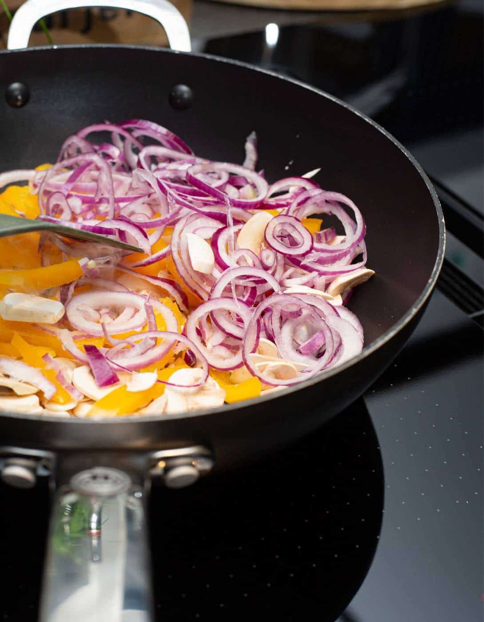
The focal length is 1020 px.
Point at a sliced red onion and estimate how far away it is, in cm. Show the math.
Pixel: (285, 344)
Endpoints: (251, 319), (320, 370)
Size in pixels = √((320 - 251)² + (370 - 319)²) = 86 px
Actual size ≈ 3.7 cm
Depth = focal length · actual size / size in pixels = 1020 · 3.7 / 86 = 43.9 cm
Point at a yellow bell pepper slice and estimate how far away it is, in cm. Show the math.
Pixel: (124, 401)
Endpoints: (85, 415), (164, 390)
Size in pixels = √((164 - 85)² + (415 - 390)²) = 83 px
Actual size ≈ 3.2 cm
Depth = focal length · actual size / size in pixels = 1020 · 3.2 / 83 = 39.3 cm
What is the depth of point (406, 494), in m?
0.433
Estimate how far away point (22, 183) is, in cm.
53.3
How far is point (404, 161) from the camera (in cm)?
46.2
